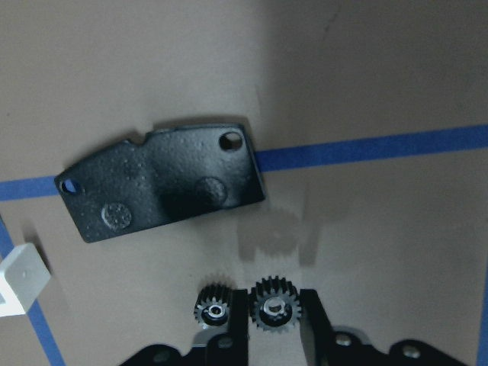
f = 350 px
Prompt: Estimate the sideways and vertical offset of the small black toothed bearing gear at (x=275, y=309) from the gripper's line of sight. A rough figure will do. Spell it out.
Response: Zero millimetres right and four millimetres up

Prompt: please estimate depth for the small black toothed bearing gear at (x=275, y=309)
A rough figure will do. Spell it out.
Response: One hundred fifty-three millimetres

